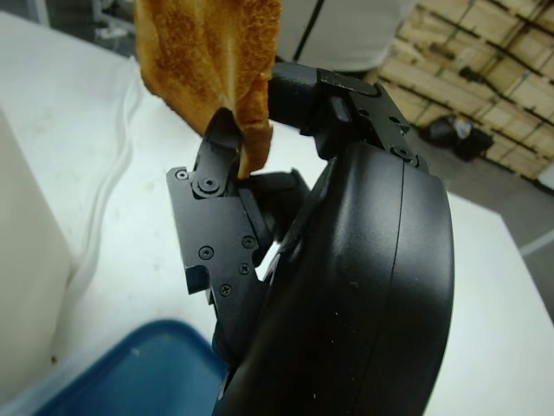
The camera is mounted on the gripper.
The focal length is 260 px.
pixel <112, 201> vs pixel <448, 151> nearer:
pixel <112, 201>
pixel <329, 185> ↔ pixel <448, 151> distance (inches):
145.8
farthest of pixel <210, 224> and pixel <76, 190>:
pixel <76, 190>
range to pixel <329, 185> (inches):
2.9
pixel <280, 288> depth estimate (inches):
2.5
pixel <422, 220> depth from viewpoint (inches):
2.7
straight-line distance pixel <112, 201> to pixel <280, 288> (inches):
10.2
